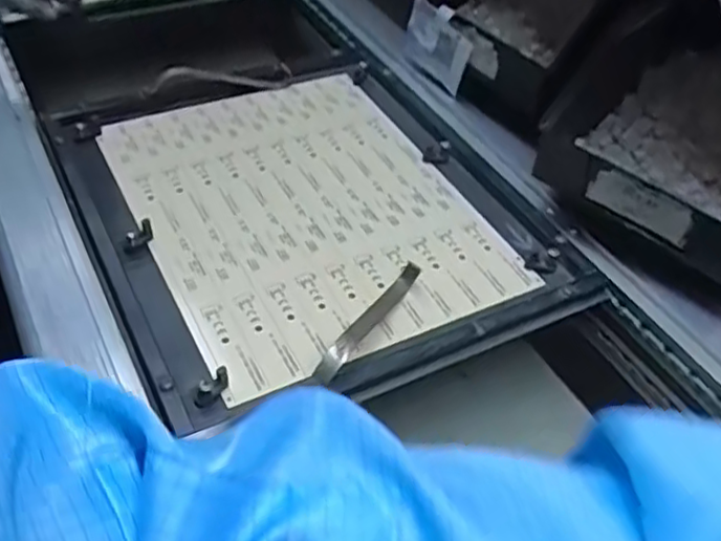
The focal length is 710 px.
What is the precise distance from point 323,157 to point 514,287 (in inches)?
6.56

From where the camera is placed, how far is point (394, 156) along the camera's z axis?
52.3 centimetres

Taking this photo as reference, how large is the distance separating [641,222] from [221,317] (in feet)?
0.825

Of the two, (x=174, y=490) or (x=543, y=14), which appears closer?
(x=174, y=490)

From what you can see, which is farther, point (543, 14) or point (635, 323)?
point (543, 14)

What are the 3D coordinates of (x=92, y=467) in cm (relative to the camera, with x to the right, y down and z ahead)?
(-6.9, 5.1, 18.1)

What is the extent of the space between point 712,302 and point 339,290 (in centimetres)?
22.1

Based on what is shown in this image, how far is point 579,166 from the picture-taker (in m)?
0.434

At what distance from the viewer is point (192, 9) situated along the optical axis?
0.648 meters

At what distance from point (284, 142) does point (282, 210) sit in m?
0.076

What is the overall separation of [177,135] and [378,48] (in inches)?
7.41

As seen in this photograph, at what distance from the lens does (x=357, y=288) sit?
42.9 centimetres

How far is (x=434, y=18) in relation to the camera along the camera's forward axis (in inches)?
21.31

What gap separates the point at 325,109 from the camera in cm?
55.1

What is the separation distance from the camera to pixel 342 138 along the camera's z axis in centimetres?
53.2

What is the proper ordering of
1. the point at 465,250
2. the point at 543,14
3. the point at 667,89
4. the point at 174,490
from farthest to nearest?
the point at 543,14
the point at 667,89
the point at 465,250
the point at 174,490

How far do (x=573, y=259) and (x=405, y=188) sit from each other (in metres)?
0.123

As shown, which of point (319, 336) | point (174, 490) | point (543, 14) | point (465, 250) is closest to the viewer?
point (174, 490)

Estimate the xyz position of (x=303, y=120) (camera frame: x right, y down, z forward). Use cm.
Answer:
(-4.4, -11.5, 54.5)

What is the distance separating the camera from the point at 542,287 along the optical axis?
1.441 ft

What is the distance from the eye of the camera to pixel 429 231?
472 millimetres

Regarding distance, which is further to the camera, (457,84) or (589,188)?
(457,84)

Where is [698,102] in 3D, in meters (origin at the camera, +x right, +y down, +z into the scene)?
(0.233, -0.116, 0.504)
